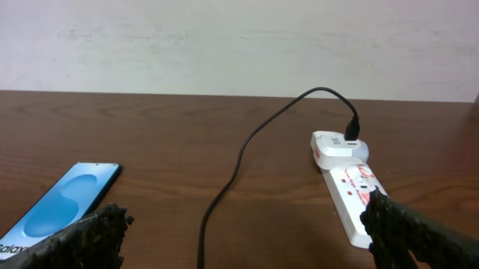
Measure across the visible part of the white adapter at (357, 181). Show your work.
Physical size ~ 6.6 cm
Endpoints: (330, 194), (374, 175)
Size in the image = sqrt((374 - 330)**2 + (194 - 175)**2) = 48 px
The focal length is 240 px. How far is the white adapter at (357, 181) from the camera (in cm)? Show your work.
Distance from the camera = focal length * physical size / size in the image = 240 * 6.6 / 48 = 33.0 cm
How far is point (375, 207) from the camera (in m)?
0.083
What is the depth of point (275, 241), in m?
0.271
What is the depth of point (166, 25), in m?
0.540
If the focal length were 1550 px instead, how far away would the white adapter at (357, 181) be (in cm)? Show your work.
Distance from the camera = focal length * physical size / size in the image = 1550 * 6.6 / 48 = 213.1 cm
